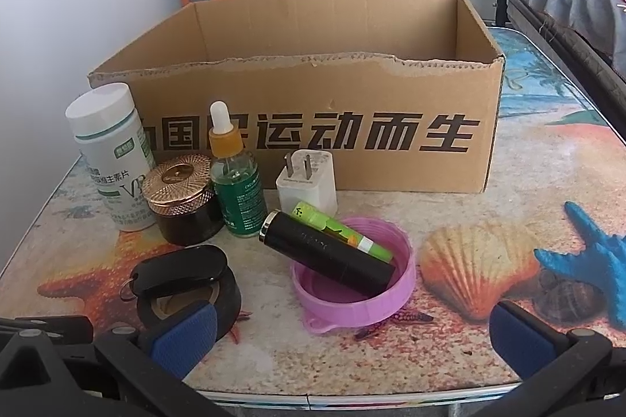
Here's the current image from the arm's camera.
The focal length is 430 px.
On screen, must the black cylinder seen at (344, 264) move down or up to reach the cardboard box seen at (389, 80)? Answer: Up.
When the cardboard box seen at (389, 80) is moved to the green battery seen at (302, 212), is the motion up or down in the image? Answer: Down.
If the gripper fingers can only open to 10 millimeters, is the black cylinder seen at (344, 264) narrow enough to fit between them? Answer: No.
